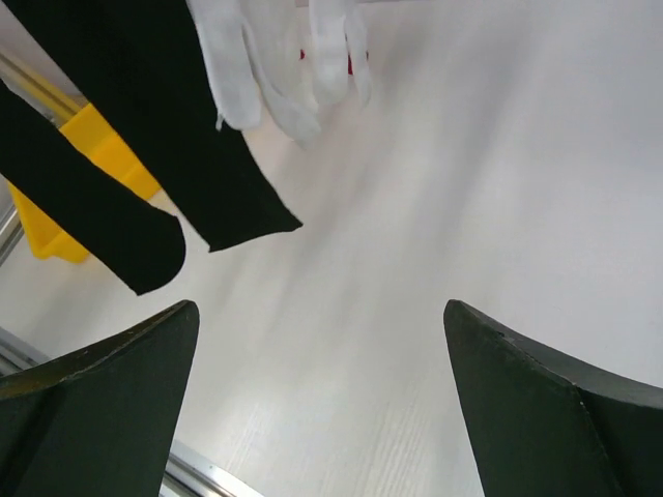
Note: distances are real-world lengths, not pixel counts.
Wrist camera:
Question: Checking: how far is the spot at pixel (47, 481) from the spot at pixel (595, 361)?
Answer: approx. 15.3 in

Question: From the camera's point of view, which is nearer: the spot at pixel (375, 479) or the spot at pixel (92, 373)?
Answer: the spot at pixel (92, 373)

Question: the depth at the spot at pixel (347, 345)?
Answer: approx. 16.6 in

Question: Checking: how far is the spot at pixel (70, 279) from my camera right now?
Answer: approx. 24.4 in

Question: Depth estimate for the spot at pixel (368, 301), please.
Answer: approx. 17.1 in

